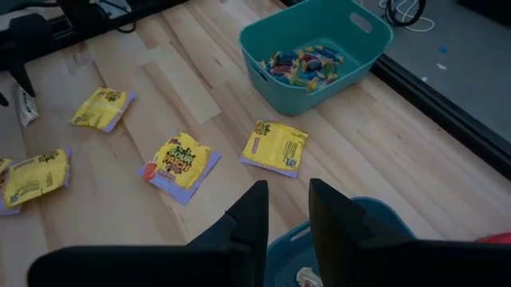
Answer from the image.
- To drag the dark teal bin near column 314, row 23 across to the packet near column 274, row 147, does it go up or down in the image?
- down
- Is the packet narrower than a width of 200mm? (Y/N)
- Y
